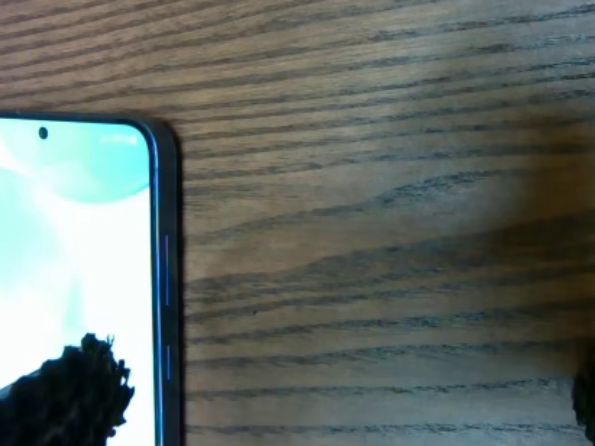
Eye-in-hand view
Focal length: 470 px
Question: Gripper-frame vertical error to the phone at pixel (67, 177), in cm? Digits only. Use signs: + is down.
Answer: -2.4

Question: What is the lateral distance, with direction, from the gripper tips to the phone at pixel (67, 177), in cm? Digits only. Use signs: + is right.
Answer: -7.9

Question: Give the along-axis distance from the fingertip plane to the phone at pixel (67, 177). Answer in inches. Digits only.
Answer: 1.7

